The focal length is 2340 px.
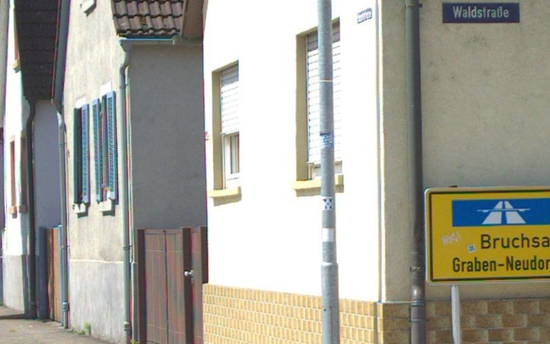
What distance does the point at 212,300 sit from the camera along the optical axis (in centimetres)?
2690

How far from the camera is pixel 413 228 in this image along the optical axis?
57.2 feet

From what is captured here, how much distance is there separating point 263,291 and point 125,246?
11.2m

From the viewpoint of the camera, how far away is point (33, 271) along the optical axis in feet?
162

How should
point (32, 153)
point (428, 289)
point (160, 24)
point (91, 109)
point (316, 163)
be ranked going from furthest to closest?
point (32, 153) > point (91, 109) > point (160, 24) > point (316, 163) > point (428, 289)

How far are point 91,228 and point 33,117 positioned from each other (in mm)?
10950

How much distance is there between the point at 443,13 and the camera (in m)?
17.5

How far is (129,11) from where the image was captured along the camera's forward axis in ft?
107

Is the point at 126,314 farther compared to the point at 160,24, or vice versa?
the point at 126,314

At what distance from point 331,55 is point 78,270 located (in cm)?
2203

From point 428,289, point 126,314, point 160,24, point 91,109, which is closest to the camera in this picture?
point 428,289

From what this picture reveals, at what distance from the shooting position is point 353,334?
17472 mm

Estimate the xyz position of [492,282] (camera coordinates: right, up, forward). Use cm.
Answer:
(160, -81, 1724)

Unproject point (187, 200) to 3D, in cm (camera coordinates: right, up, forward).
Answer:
(-116, -37, 3096)

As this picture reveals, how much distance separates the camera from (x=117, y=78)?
3421 centimetres

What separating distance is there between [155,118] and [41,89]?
16.2m

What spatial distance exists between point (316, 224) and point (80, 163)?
77.8ft

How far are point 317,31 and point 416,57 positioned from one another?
2969mm

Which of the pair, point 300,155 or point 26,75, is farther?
point 26,75

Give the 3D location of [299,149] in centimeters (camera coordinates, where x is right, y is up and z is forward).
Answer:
(22, 20, 2114)

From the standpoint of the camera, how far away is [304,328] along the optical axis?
20790mm

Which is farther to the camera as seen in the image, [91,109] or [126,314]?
[91,109]

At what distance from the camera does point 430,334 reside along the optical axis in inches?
682
